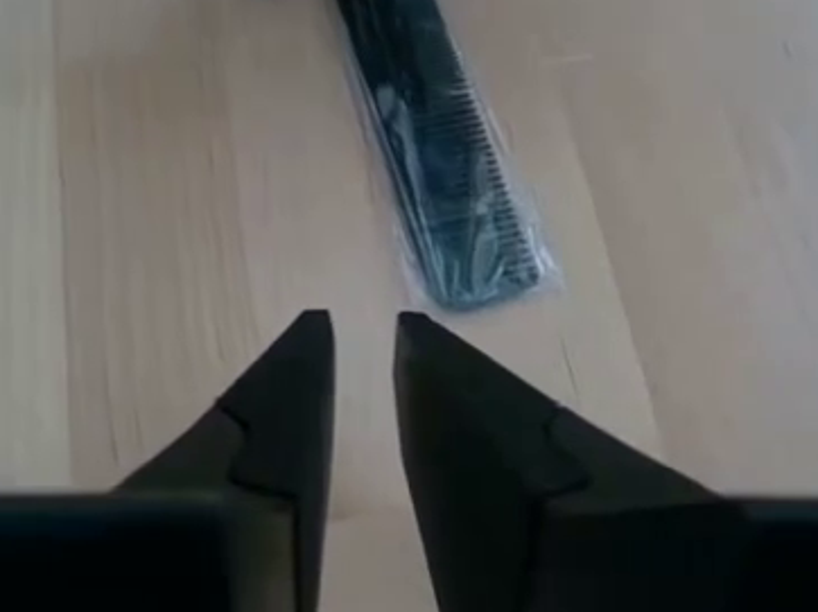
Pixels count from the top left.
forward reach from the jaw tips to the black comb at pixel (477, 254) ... 3.1 inches
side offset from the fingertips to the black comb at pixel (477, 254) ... Right by 1.4 inches
